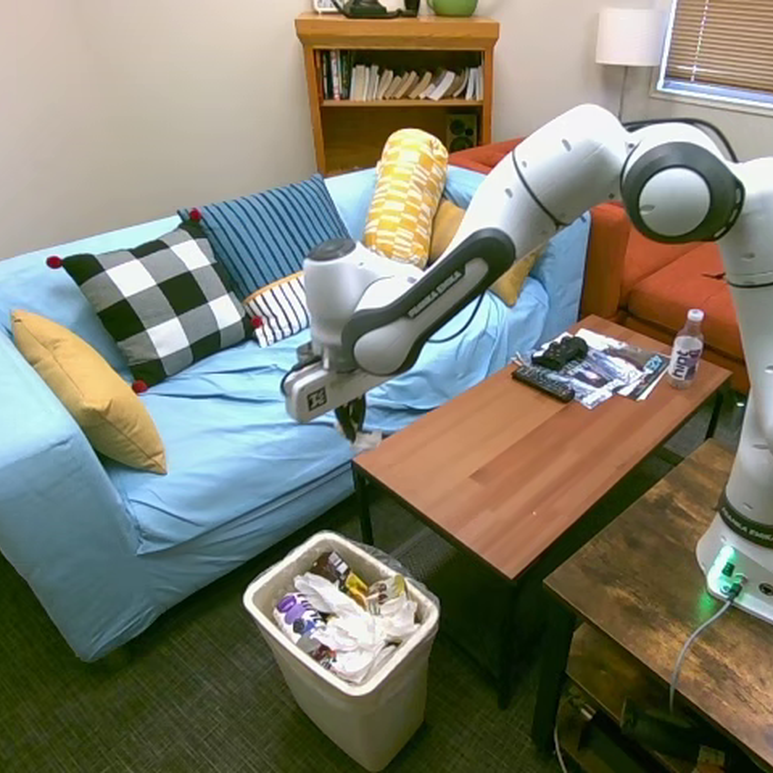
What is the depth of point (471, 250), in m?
0.751
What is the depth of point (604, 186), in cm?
73.2
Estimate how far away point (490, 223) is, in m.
0.753
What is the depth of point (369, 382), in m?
1.026
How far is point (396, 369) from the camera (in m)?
0.834
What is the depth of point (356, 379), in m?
1.003
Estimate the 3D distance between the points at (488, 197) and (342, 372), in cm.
36.4
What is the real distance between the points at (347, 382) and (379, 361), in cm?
18.9
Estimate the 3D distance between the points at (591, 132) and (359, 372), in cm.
50.5
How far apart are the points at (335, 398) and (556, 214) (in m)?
0.441
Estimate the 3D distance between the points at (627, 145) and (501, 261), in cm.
18.9
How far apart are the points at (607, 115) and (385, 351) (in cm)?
38.0
